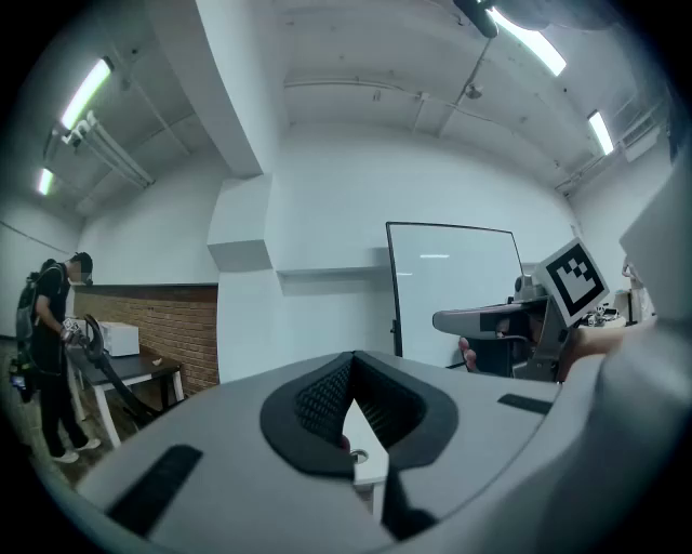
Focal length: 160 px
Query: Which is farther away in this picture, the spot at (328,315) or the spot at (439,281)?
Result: The spot at (328,315)
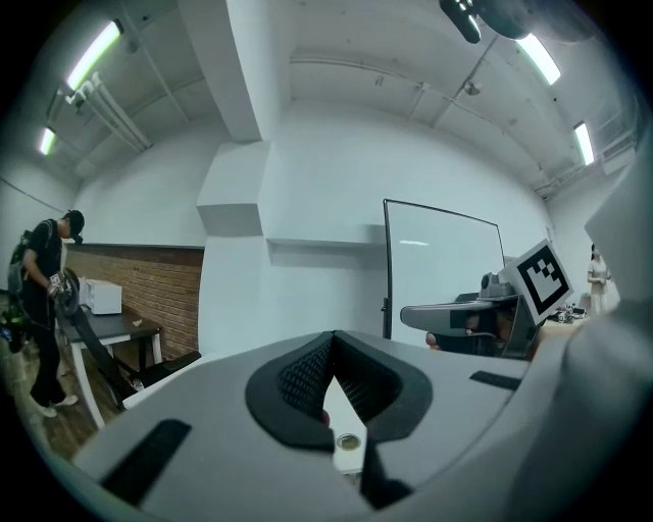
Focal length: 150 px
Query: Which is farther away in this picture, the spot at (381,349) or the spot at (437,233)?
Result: The spot at (437,233)
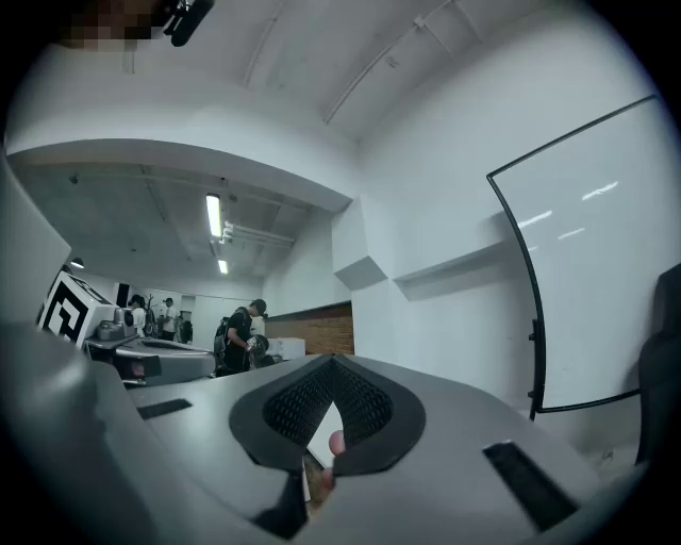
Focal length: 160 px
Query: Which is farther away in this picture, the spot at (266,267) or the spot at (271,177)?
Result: The spot at (266,267)
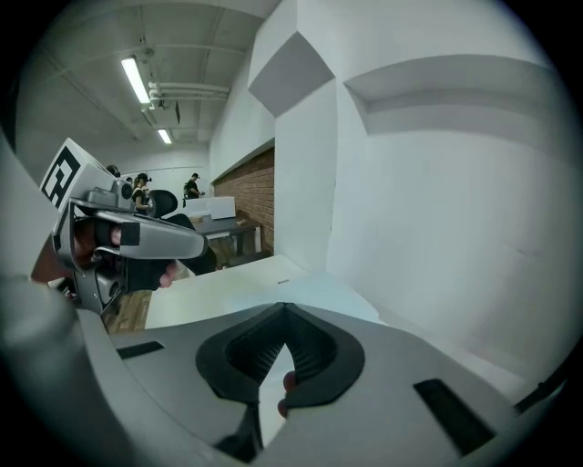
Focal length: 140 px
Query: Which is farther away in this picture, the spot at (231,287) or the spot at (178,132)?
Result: The spot at (178,132)
